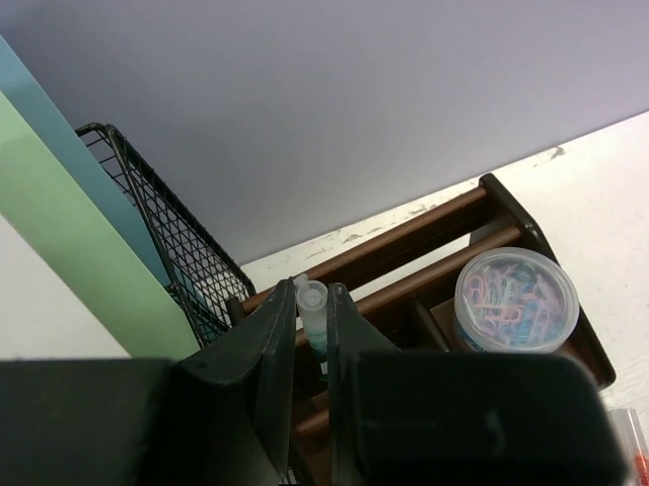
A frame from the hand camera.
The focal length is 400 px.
Should the camera pan right to bring the orange highlighter at pixel <625, 422> to the centre of the shot?

yes

If a left-to-right scan line sweeps across the photo, does it pass the gripper before or after the orange highlighter at pixel <625, 422>?

before

